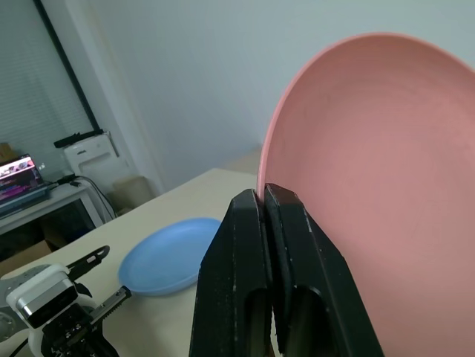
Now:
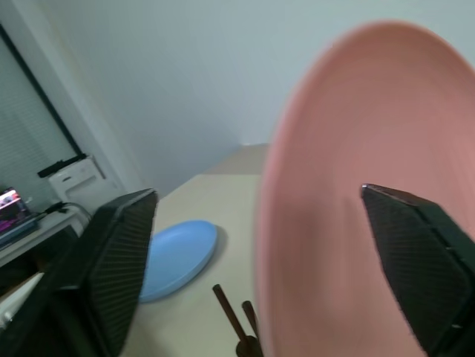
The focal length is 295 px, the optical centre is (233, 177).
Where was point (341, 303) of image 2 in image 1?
out of view
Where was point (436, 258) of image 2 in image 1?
on the gripper
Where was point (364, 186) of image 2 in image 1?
moved
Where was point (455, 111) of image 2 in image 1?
out of view
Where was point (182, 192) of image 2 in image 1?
[196, 184]
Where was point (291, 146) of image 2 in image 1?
moved
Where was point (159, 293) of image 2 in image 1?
[166, 290]
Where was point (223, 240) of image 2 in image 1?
hidden
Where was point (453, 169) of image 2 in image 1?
out of view
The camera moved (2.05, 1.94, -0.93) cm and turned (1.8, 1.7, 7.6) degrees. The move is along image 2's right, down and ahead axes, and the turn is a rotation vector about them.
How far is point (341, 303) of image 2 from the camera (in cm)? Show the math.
Match in image 1: out of view, so can't triangulate
Estimated depth: about 9.7 cm
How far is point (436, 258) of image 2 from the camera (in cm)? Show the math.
Match in image 1: it moves with the camera, so can't triangulate
Estimated depth: about 6.5 cm
